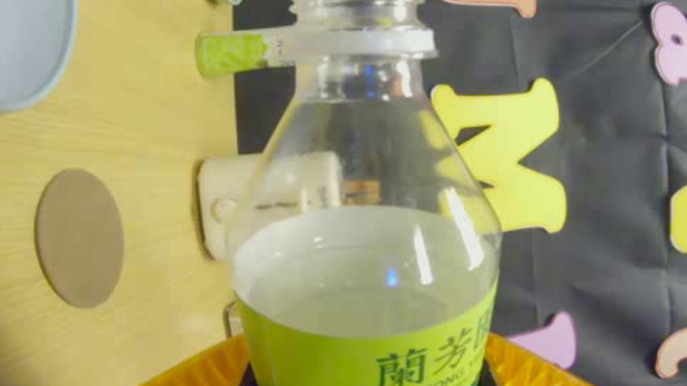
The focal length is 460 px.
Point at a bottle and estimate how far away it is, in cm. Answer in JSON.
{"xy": [366, 228], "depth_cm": 8.5}
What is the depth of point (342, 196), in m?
0.087
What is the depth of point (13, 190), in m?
0.212
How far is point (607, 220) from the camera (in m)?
0.832
